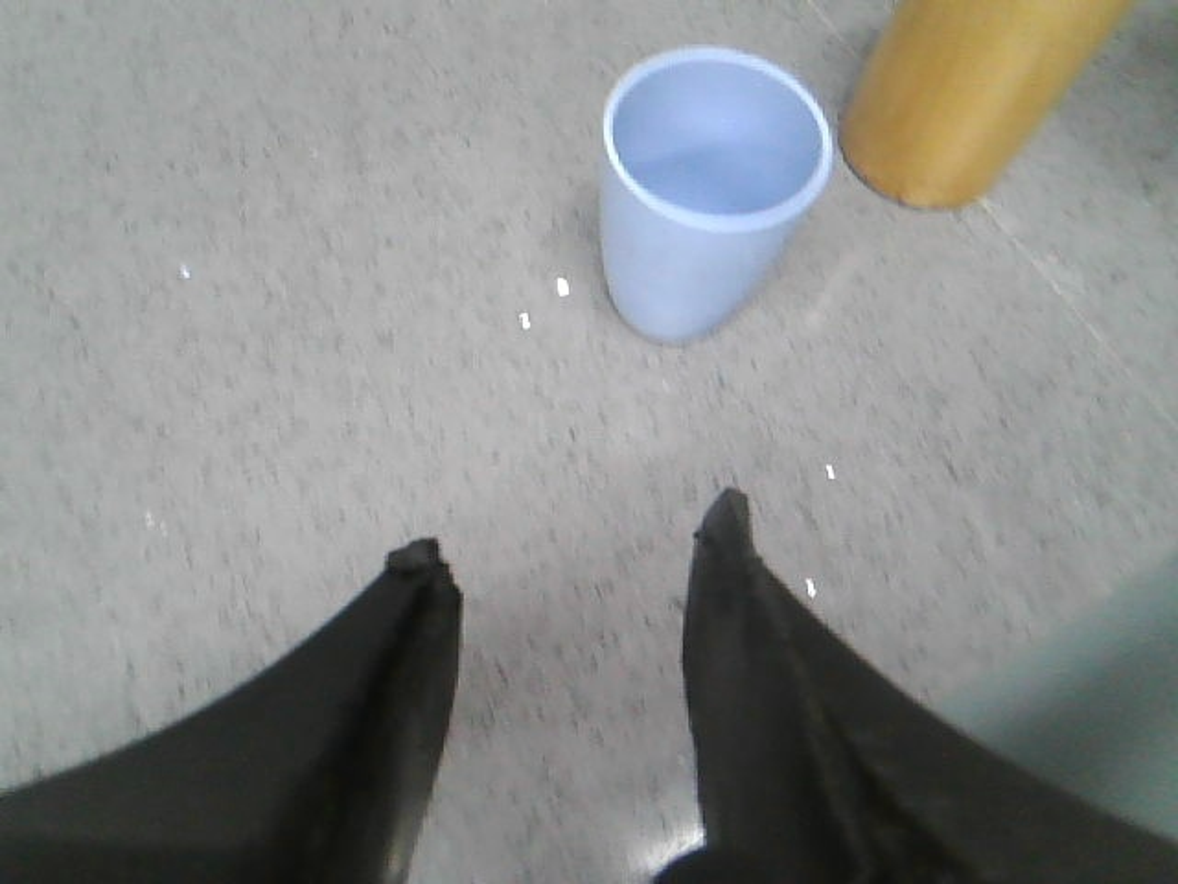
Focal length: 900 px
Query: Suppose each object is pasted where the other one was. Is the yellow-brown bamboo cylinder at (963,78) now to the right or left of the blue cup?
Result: Left
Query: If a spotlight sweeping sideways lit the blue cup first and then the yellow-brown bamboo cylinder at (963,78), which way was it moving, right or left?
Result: Right
